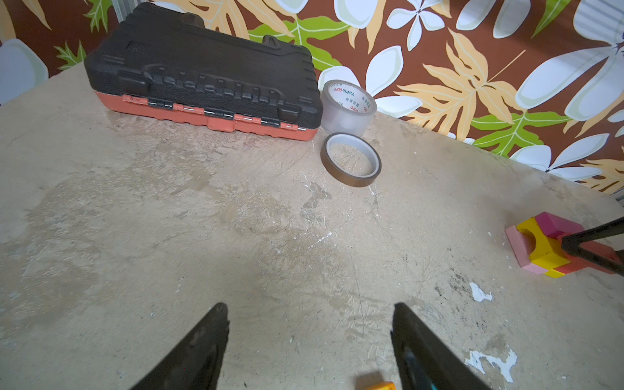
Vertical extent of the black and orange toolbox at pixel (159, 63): 5.9 cm
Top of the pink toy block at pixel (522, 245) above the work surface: 2.0 cm
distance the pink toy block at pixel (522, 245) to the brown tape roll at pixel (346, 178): 27.1 cm
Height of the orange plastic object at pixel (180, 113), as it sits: 2.6 cm
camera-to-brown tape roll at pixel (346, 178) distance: 29.8 cm
